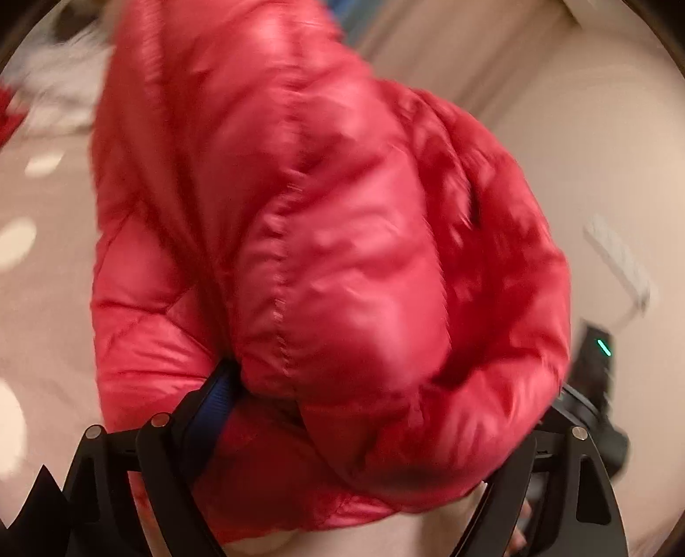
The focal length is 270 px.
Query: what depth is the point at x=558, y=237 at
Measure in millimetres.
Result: 785 mm.
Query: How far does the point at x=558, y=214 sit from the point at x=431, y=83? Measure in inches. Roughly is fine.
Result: 32 in.
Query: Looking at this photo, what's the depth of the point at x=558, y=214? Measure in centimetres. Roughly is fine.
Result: 79 cm.
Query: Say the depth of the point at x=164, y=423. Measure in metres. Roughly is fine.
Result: 0.06 m.
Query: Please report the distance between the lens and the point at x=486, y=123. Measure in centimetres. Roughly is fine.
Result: 116 cm.
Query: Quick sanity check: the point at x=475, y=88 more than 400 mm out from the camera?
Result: Yes.
